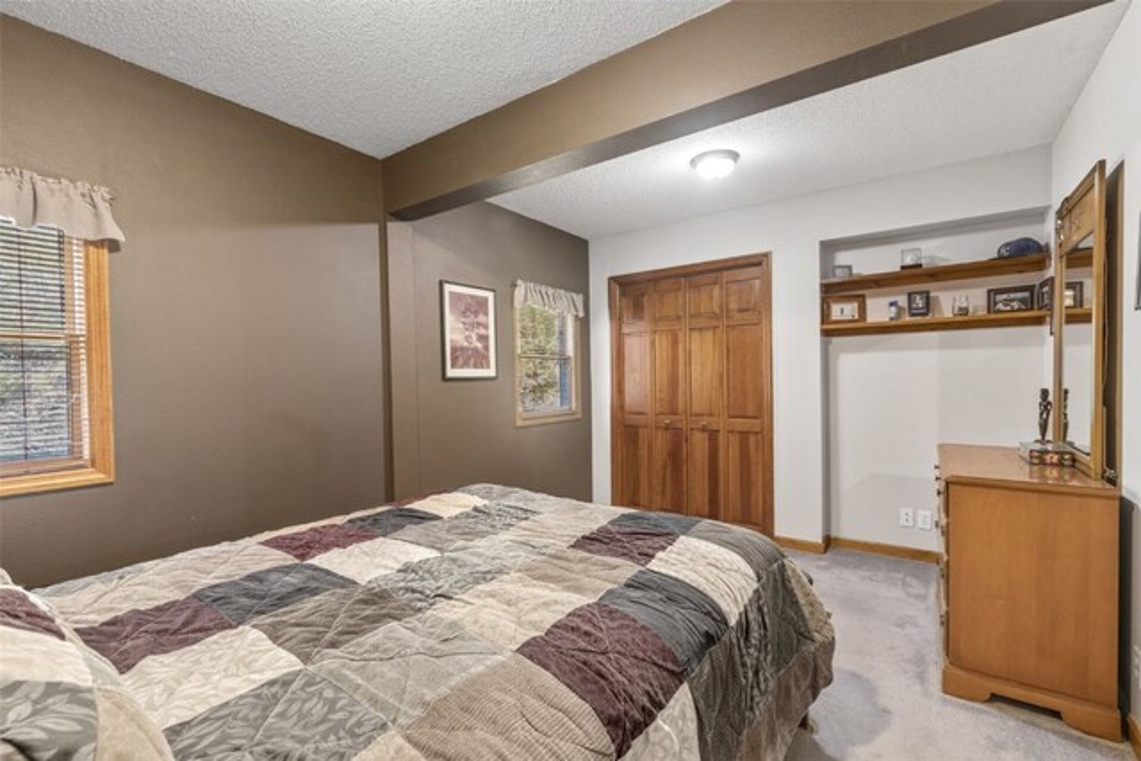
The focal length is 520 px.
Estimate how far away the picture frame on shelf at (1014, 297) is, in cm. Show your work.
Edge pixels: (986, 301), (1035, 297)
True size: about 29.2 cm
Size in the image = sqrt((1035 - 986)^2 + (301 - 297)^2) = 49 px
Distance = focal length * true size / size in the image = 520 * 29.2 / 49 = 309.9 cm
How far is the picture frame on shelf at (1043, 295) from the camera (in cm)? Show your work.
Edge pixels: (1047, 276), (1044, 310)
True size: about 18.8 cm
Size in the image = sqrt((1047 - 1044)^2 + (310 - 276)^2) = 34 px
Distance = focal length * true size / size in the image = 520 * 18.8 / 34 = 287.5 cm
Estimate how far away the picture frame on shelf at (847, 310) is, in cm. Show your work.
Edge pixels: (821, 309), (866, 307)
True size: about 32.0 cm
Size in the image = sqrt((866 - 821)^2 + (309 - 307)^2) = 45 px
Distance = focal length * true size / size in the image = 520 * 32.0 / 45 = 369.8 cm
